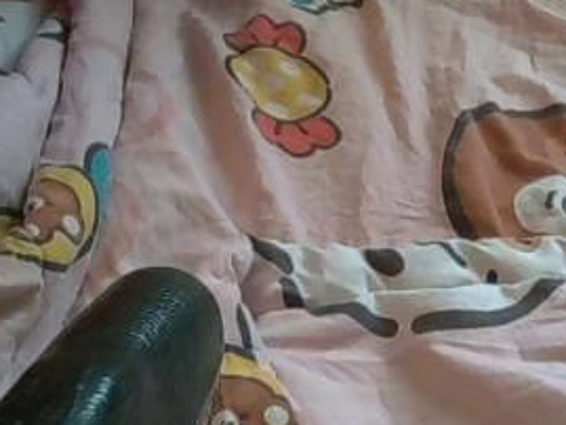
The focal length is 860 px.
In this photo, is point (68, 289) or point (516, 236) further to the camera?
point (516, 236)

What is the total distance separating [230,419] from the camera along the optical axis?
1.059 ft

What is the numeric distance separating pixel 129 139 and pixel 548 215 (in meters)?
0.24

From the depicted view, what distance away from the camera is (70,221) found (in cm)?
40.8

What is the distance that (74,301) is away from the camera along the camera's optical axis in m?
0.39

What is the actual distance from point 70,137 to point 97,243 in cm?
6.4

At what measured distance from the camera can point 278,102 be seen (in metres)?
0.56

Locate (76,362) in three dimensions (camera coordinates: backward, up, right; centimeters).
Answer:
(-7.8, -1.3, -1.8)

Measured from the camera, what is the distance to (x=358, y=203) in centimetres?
49.8

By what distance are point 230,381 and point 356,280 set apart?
0.372 feet

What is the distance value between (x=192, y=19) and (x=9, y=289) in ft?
0.97

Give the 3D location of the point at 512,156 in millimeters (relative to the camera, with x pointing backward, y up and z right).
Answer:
(-539, 37, 148)

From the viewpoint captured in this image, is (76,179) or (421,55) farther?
(421,55)

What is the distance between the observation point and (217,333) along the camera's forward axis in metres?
0.11

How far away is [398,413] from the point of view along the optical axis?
0.37 meters

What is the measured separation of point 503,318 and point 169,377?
0.34 meters

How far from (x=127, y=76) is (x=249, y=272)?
0.17m

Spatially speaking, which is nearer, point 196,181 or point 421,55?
point 196,181

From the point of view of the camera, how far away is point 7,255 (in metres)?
0.38

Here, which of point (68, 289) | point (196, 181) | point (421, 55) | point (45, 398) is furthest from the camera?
point (421, 55)

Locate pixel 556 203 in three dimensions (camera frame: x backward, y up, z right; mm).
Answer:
(-507, 6, 168)

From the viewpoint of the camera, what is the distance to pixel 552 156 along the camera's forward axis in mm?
542

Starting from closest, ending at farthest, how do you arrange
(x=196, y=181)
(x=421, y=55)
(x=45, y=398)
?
1. (x=45, y=398)
2. (x=196, y=181)
3. (x=421, y=55)
